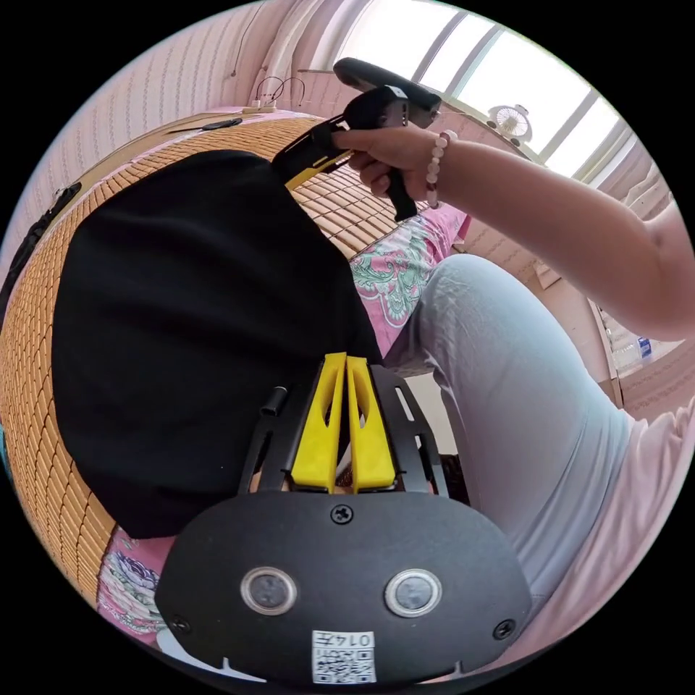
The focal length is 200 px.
From the camera, how far is the surface at (515, 260)?
A. 127.6 centimeters
B. 83.5 centimeters
=> A
What's the depth of the surface at (506, 246) in this frame?
A. 263.3 centimeters
B. 123.7 centimeters
=> B
Using depth, how far is the surface at (360, 253) from the surface at (517, 259)?
A. 1732.5 centimeters
B. 821.0 centimeters
C. 389.0 centimeters
D. 184.4 centimeters
=> D
Tell me the distance between the surface at (482, 418) and the surface at (515, 260).
A. 291.1 centimeters
B. 187.0 centimeters
C. 77.2 centimeters
D. 120.1 centimeters
=> B
